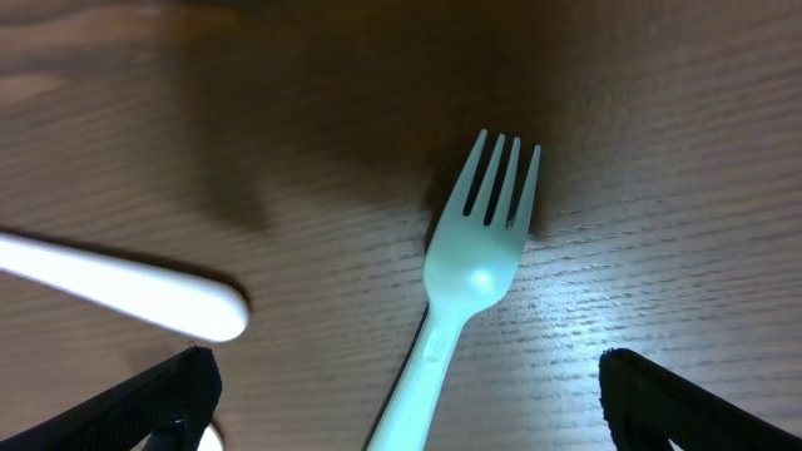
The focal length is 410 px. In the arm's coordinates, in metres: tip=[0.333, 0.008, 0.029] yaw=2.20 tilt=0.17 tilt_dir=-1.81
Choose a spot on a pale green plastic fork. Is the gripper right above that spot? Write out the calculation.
Pale green plastic fork: at (471, 263)
Going straight down, the gripper lands at: (414, 290)
Gap right in the image ~ 0.017 m
Gap up in the image ~ 0.016 m
Image right, in the arm's axes = (cos(yaw), sin(yaw)) = (cos(2.20), sin(2.20)) = (-0.589, 0.808)
Image up, in the arm's axes = (-sin(yaw), cos(yaw)) = (-0.808, -0.589)
Move = gap right * image right + gap up * image up = 0.017 * (-0.589, 0.808) + 0.016 * (-0.808, -0.589) = (-0.023, 0.004) m
New position = tip + move = (0.333, 0.008) + (-0.023, 0.004) = (0.310, 0.012) m
Distance to move = sqrt((-0.023)**2 + 0.004**2) = 0.023 m
Lined up (within 0.02 m)? 0.023 >= 0.02, so no
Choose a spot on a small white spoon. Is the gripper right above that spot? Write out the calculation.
Small white spoon: at (184, 302)
Going straight down, the gripper lands at: (414, 290)
Gap right in the image ~ -0.079 m
Gap up in the image ~ -0.009 m
Image right, in the arm's axes = (cos(yaw), sin(yaw)) = (cos(2.20), sin(2.20)) = (-0.589, 0.808)
Image up, in the arm's axes = (-sin(yaw), cos(yaw)) = (-0.808, -0.589)
Move = gap right * image right + gap up * image up = -0.079 * (-0.589, 0.808) + (-0.009) * (-0.808, -0.589) = (0.054, -0.059) m
New position = tip + move = (0.333, 0.008) + (0.054, -0.059) = (0.387, -0.051) m
Distance to move = sqrt(0.054**2 + (-0.059)**2) = 0.080 m
Lined up (within 0.02 m)? 0.080 >= 0.02, so no
